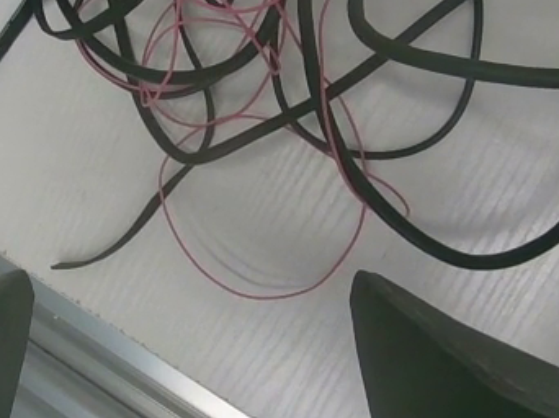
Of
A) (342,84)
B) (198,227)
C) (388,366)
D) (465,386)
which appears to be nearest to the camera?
(465,386)

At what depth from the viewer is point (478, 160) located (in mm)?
257

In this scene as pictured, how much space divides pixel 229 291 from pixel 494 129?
12.3 centimetres

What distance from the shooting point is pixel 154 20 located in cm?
27.5

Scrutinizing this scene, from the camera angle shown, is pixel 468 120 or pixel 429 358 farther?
pixel 468 120

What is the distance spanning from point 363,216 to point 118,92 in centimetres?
12.0

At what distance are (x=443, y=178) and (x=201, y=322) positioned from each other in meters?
0.116

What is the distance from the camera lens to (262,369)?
27.2 cm

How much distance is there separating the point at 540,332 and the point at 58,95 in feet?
0.738

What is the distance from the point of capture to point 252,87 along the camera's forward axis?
26.9 centimetres

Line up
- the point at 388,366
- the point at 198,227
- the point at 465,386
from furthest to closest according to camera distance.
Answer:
the point at 198,227, the point at 388,366, the point at 465,386

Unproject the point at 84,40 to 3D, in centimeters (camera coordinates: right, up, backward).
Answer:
(-8.2, 7.1, -26.0)

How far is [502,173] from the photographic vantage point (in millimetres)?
255

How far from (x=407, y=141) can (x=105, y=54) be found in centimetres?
12.6

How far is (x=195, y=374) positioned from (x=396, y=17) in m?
0.171

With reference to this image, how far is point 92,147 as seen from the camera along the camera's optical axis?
282 millimetres

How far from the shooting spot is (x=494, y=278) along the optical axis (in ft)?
0.842

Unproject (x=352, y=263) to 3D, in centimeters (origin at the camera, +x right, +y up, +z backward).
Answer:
(2.9, -2.2, -26.5)

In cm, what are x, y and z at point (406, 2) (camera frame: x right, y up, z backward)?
(4.9, 8.1, -26.0)

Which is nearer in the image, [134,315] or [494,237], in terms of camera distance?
[494,237]

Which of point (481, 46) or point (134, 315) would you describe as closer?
point (481, 46)

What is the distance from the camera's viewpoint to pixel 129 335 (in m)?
0.282

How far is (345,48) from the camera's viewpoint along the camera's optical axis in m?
0.264
